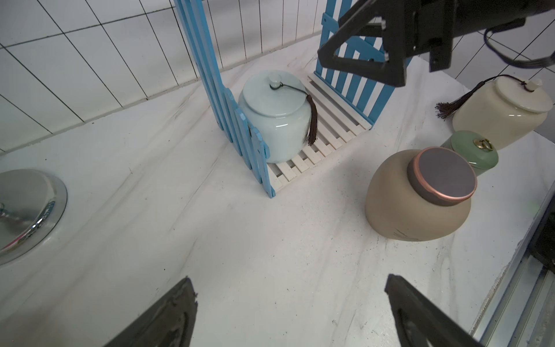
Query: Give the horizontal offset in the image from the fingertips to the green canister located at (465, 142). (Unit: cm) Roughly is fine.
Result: right 31 cm
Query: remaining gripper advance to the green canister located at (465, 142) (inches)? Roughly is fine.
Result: about 10 in
